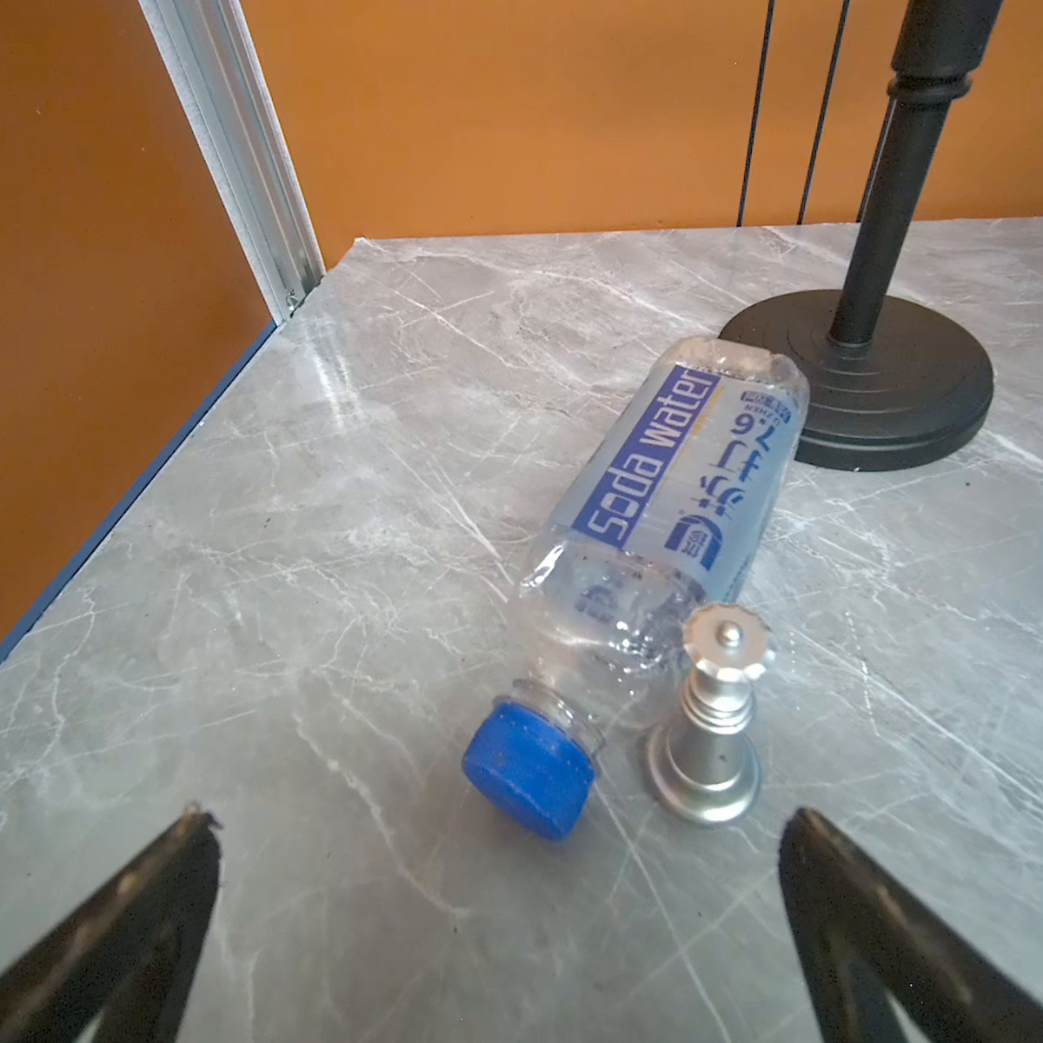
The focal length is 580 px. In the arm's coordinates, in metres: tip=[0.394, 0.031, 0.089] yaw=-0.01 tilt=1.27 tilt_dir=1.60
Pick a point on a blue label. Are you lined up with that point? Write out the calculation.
Blue label: at (621, 494)
Going straight down, the gripper lands at: (530, 961)
Gap right in the picture ≈ 0.035 m
Gap up in the picture ≈ 0.095 m
Picture right, in the arm's axes = (cos(yaw), sin(yaw)) = (cos(-0.01), sin(-0.01)) = (1.000, -0.010)
Picture up, in the arm's axes = (-sin(yaw), cos(yaw)) = (0.010, 1.000)
Move = gap right × picture right + gap up × picture up = 0.035 × (1.000, -0.010) + 0.095 × (0.010, 1.000) = (0.036, 0.095) m
New position = tip + move = (0.394, 0.031) + (0.036, 0.095) = (0.430, 0.126) m
Distance to move = √(0.036² + 0.095²) = 0.102 m
Lined up (within 0.02 m)? 0.102 ≥ 0.02, so no
